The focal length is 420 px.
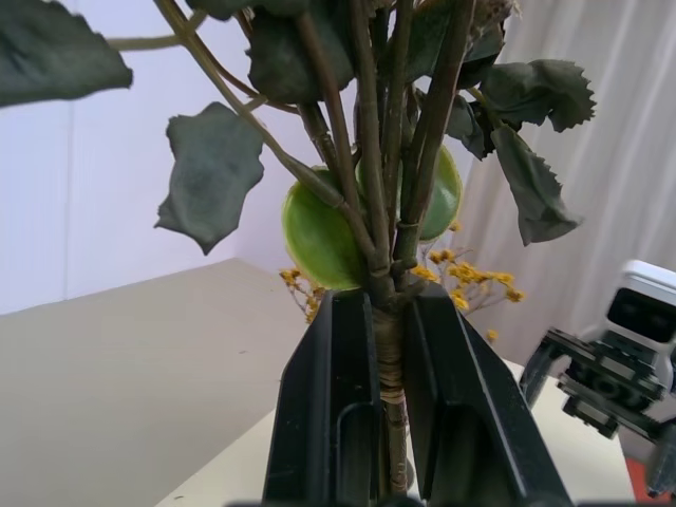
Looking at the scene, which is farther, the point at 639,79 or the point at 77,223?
the point at 639,79

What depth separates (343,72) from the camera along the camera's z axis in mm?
74

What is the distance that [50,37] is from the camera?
7.5cm

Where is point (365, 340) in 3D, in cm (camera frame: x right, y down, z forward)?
(0.5, 1.5, 7.2)

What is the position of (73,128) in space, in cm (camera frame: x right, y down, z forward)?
(-39.0, -18.8, 60.2)

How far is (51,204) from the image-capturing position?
605 mm

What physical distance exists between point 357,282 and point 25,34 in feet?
0.256

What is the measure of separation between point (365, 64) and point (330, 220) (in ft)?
0.105

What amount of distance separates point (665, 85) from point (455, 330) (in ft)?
4.525

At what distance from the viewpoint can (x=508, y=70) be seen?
115mm

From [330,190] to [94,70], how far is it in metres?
0.052

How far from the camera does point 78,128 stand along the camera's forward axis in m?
0.610

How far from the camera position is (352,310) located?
81mm

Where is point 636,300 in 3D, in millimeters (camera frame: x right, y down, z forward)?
(203, 30, 279)

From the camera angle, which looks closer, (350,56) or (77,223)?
(350,56)

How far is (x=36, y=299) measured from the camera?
2.031 feet

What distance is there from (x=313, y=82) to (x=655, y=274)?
11.84 inches

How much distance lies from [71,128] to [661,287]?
28.31 inches

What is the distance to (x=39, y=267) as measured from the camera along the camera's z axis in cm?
61.2

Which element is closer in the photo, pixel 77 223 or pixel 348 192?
pixel 348 192

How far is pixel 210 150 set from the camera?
86 millimetres

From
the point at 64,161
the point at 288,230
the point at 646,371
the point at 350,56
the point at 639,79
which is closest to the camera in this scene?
the point at 350,56

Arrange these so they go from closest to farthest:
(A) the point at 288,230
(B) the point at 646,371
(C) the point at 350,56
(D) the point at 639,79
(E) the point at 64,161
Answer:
(C) the point at 350,56
(A) the point at 288,230
(B) the point at 646,371
(E) the point at 64,161
(D) the point at 639,79
